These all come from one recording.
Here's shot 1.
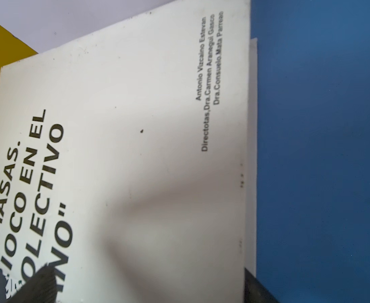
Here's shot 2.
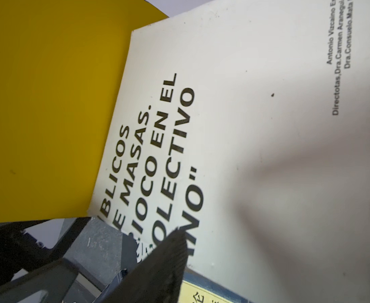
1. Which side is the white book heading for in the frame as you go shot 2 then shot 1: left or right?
left
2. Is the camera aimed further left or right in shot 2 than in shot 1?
left
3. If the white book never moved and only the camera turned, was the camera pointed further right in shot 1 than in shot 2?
yes
